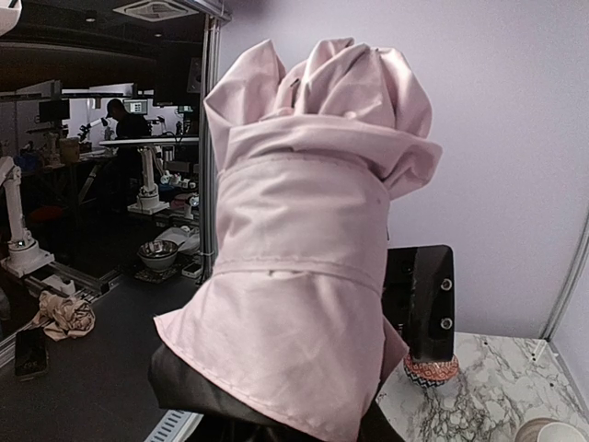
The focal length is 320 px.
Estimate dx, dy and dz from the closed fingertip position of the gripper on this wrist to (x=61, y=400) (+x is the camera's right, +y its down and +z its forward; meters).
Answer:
(-0.406, 0.273, 0.310)

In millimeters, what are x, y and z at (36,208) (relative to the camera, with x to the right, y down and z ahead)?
(-2330, -97, 2314)

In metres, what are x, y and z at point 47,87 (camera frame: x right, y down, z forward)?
(-2.638, -1.442, 2.596)

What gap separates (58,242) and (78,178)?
994 mm

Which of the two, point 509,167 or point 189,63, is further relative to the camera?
point 189,63

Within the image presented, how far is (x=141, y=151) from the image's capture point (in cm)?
128.7

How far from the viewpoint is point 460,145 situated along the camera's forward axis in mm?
640

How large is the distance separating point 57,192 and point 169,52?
9.741ft

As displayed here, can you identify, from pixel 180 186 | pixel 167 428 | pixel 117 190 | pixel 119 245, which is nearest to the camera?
pixel 167 428

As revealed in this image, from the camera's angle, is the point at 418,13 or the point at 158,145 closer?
the point at 418,13

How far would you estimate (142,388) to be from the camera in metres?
0.482

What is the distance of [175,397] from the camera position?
7.0 cm

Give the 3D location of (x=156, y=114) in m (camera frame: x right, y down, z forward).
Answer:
(-1.596, -1.280, 3.538)

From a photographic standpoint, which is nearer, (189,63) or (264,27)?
(264,27)

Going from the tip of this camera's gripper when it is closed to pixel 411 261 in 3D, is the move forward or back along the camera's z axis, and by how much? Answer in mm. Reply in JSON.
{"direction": "forward", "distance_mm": 81}

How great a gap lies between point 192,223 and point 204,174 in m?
0.502

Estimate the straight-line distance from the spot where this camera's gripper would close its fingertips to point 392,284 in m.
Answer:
0.109

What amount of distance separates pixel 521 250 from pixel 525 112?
0.341 m

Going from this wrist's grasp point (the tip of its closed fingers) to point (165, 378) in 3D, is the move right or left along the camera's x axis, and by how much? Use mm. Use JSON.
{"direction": "left", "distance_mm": 31}

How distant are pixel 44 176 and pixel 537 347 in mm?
3848

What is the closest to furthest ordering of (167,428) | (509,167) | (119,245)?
1. (167,428)
2. (509,167)
3. (119,245)

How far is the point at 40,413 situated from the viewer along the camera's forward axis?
14.15 inches

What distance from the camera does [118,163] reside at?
128.51 inches

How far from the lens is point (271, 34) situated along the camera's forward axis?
0.684 meters

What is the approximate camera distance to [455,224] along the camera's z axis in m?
0.690

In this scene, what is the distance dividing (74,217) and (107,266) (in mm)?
1307

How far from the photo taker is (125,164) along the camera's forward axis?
3.284m
